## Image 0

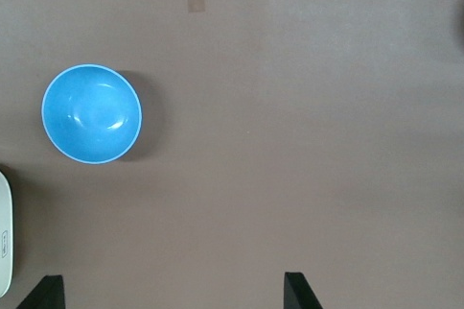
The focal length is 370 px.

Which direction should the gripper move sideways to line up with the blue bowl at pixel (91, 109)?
left
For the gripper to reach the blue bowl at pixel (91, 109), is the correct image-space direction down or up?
up
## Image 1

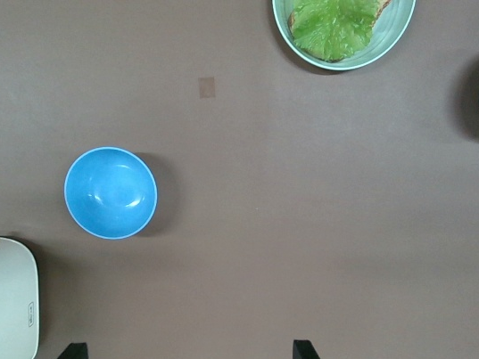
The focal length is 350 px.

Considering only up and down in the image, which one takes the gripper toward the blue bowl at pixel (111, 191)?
up
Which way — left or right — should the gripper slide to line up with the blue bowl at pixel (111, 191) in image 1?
left
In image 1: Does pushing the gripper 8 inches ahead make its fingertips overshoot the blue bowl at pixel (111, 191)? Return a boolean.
false
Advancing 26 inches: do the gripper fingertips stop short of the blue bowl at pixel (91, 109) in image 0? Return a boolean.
false
